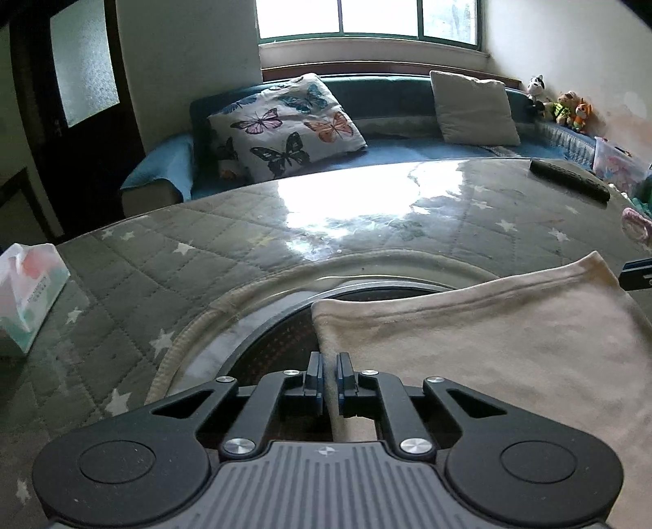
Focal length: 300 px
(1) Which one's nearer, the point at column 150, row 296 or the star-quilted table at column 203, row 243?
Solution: Looks like the point at column 150, row 296.
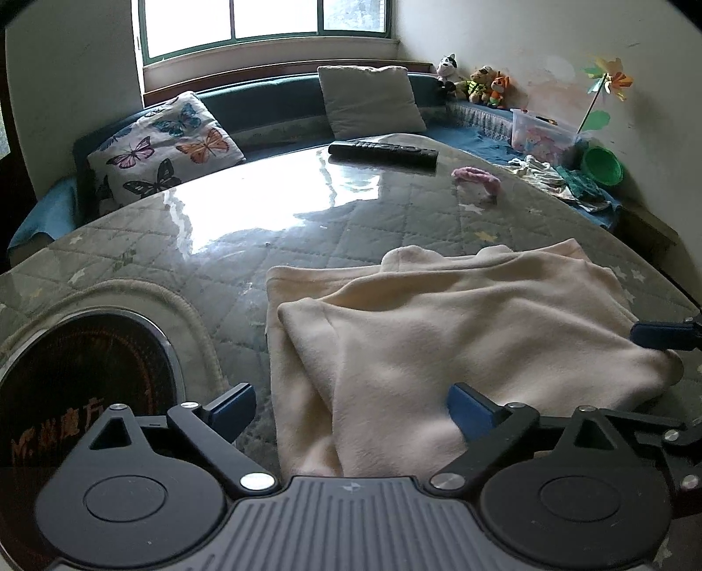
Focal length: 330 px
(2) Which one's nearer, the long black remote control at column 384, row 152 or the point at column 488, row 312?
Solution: Looks like the point at column 488, row 312.
